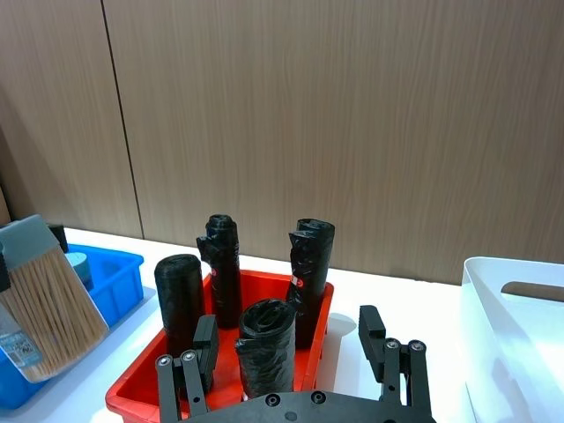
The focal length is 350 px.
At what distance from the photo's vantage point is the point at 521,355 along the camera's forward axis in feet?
1.426

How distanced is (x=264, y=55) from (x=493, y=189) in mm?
403

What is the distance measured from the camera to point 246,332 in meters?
0.246

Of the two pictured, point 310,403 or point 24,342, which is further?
point 24,342

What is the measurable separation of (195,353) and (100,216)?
0.740 metres

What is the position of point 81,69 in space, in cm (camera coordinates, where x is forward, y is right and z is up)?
(65.4, -37.8, 27.2)

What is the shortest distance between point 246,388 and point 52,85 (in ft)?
2.348

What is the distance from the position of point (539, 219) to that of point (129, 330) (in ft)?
2.020

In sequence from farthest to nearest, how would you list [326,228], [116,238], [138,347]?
[116,238] > [138,347] > [326,228]

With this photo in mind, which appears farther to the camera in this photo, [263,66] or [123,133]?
[123,133]

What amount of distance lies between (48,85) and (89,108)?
102mm

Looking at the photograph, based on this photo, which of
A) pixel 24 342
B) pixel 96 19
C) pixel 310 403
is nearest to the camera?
pixel 310 403

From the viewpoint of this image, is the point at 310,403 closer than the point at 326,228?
Yes

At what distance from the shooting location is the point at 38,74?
68.7 cm

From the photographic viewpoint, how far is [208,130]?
0.621 m

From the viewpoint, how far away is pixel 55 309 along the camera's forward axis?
185mm

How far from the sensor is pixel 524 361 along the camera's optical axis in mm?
426

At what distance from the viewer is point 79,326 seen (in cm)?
19.3

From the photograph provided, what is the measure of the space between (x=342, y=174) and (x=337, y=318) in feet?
0.752

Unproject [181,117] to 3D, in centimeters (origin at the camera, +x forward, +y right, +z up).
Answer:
(62.8, -17.8, 17.1)

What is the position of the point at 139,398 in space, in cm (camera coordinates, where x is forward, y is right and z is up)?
(33.7, -13.8, -18.3)

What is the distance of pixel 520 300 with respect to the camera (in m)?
0.536

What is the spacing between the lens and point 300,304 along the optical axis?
16.95 inches
